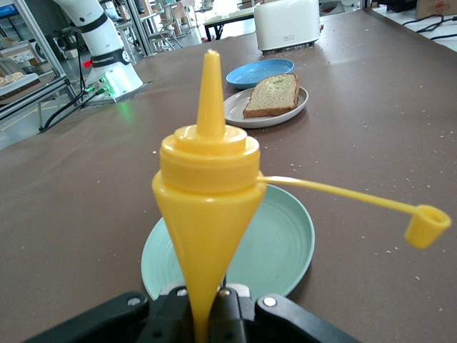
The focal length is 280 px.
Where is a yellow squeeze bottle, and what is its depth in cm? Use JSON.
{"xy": [208, 192], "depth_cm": 9.1}
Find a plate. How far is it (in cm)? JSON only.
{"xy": [272, 260], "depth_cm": 30.1}
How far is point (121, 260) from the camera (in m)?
0.357
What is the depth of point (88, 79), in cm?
99.3
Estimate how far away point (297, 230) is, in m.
0.319
